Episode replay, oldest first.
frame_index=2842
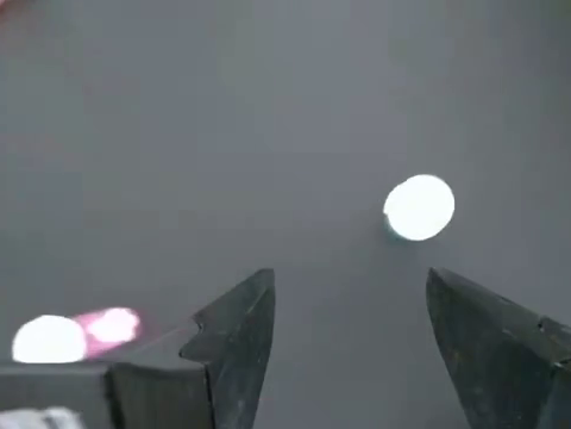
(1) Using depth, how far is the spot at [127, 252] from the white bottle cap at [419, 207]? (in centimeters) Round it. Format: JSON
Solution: {"value_cm": 19}
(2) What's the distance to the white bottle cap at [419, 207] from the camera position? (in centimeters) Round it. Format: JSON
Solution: {"value_cm": 17}
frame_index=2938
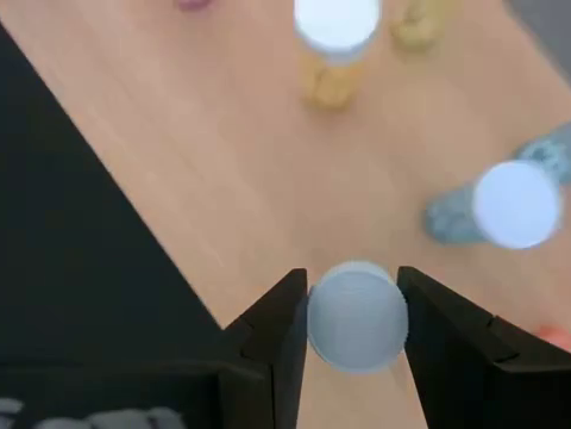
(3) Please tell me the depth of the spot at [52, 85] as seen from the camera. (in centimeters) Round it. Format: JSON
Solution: {"value_cm": 19}
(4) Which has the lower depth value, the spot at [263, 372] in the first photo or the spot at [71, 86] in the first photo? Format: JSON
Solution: {"value": "spot at [263, 372] in the first photo"}
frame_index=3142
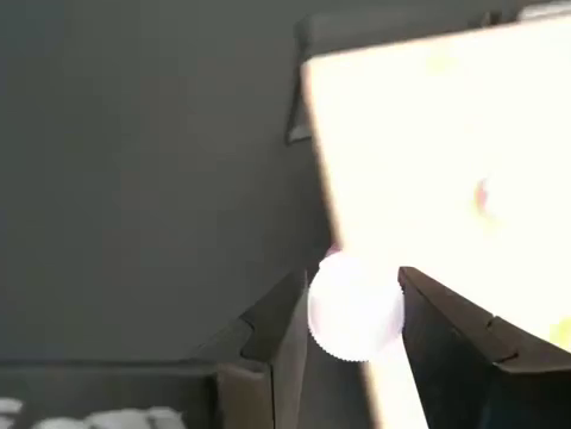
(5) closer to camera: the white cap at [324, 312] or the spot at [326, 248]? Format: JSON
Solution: {"value": "white cap at [324, 312]"}
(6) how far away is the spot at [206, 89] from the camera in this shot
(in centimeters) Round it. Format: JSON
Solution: {"value_cm": 33}
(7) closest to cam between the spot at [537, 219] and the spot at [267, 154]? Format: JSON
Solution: {"value": "spot at [537, 219]"}
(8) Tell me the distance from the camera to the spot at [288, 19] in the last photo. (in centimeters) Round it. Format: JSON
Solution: {"value_cm": 34}
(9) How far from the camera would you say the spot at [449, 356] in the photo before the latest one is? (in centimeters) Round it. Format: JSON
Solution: {"value_cm": 7}
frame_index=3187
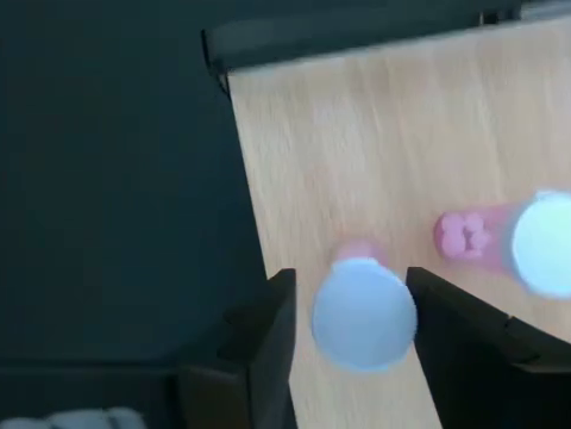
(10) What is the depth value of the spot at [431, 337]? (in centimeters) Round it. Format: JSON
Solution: {"value_cm": 8}
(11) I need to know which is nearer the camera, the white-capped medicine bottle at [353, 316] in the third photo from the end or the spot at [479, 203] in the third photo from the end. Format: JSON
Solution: {"value": "white-capped medicine bottle at [353, 316] in the third photo from the end"}
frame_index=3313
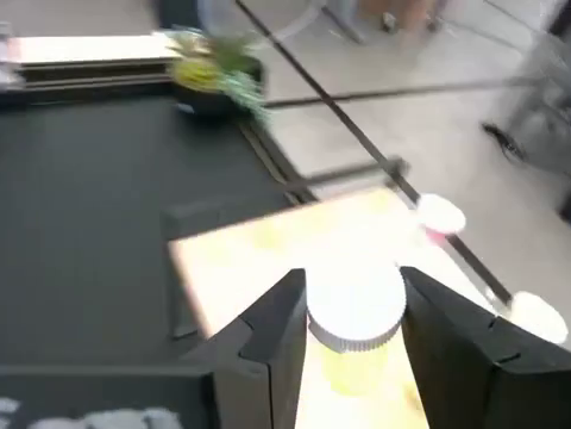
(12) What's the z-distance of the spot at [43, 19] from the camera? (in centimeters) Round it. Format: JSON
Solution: {"value_cm": 230}
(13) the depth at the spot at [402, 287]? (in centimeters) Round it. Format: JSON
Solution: {"value_cm": 10}
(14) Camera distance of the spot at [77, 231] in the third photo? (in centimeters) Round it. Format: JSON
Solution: {"value_cm": 32}
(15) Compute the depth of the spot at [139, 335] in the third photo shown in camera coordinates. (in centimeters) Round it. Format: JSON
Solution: {"value_cm": 32}
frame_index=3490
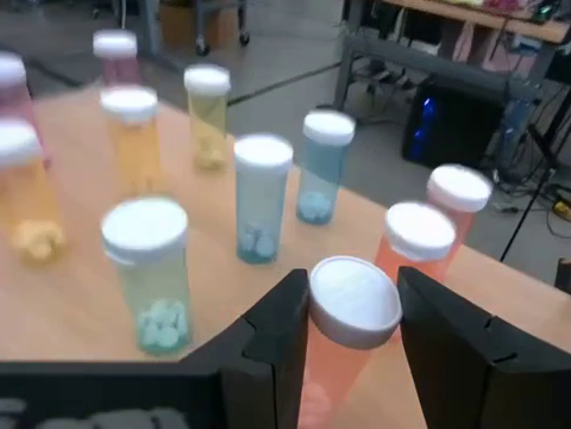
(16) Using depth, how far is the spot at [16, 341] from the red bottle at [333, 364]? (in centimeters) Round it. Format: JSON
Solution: {"value_cm": 13}
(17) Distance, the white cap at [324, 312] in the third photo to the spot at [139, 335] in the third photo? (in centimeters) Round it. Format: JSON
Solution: {"value_cm": 27}
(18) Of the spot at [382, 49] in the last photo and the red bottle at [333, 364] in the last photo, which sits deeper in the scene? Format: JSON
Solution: {"value": "spot at [382, 49] in the last photo"}
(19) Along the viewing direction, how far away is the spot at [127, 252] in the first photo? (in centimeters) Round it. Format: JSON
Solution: {"value_cm": 26}
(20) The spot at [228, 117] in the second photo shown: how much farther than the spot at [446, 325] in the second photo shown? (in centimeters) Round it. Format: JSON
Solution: {"value_cm": 11}
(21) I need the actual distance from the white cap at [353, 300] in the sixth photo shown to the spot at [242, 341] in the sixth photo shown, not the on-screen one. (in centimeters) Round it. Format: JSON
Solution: {"value_cm": 4}
